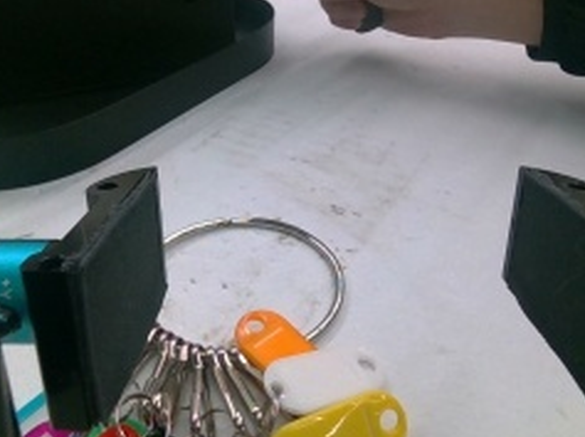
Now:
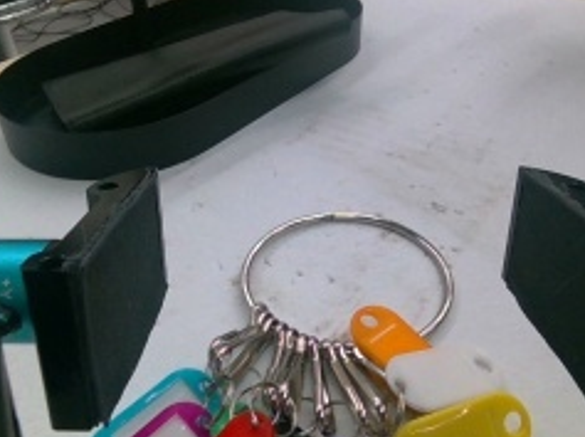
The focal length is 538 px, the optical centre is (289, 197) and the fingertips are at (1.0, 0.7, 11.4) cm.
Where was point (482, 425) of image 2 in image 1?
[358, 425]
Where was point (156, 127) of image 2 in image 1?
[54, 134]
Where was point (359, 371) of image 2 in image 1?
[242, 377]
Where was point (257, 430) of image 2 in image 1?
out of view
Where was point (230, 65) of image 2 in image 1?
[144, 68]
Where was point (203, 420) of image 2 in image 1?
out of view
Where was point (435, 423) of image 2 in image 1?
[310, 425]
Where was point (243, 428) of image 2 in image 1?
out of view
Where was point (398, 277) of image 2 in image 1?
[291, 281]
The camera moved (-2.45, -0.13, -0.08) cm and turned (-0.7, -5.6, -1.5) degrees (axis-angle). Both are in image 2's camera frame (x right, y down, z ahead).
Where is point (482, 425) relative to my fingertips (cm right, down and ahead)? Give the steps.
Same point in image 1: (358, 425)
Lens distortion: small
Without the rotation = (358, 425) rotated by (0.7, 5.6, 1.5) degrees = (406, 424)
Shift in x = 406 − 482 = -76 px
Pixels from centre = 406 − 289 = 117 px
Depth = (focal length × move right − pixels from centre × move ahead) ÷ shift = (538 × (-2.45) − 117 × (-0.08)) ÷ (-76) = (-1318.1 − (-9.36)) ÷ (-76) = -1308.74 ÷ (-76) = 17.2 cm
Right of the camera = (x − centre x) × depth ÷ focal length = (482 − 289) × 17.2 ÷ 538 = 6.2 cm
Down from the camera = (y − centre y) × depth ÷ focal length = (425 − 197) × 17.2 ÷ 538 = 7.3 cm
Offset = (right, down, depth) − fingertips = (6.2, 7.3, 17.2) − (1.0, 0.7, 11.4) = (5.2, 6.6, 5.8) cm
Is that point where the fingertips would close? no
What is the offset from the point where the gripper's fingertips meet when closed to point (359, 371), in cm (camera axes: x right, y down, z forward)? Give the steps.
Same point in image 1: (242, 377)
Lens distortion: small
Without the rotation = (242, 377) rotated by (0.7, 5.6, 1.5) degrees = (290, 368)
Shift in x = 290 − 359 = -69 px
Pixels from centre = 290 − 289 = 1 px
Depth = (focal length × move right − pixels from centre × move ahead) ÷ shift = (538 × (-2.45) − 1 × (-0.08)) ÷ (-69) = (-1318.1 − (-0.08)) ÷ (-69) = -1318.02 ÷ (-69) = 19.1 cm
Right of the camera = (x − centre x) × depth ÷ focal length = (359 − 289) × 19.1 ÷ 538 = 2.5 cm
Down from the camera = (y − centre y) × depth ÷ focal length = (371 − 197) × 19.1 ÷ 538 = 6.2 cm
Offset = (right, down, depth) − fingertips = (2.5, 6.2, 19.1) − (1.0, 0.7, 11.4) = (1.5, 5.5, 7.7) cm
Is that point where the fingertips would close? no
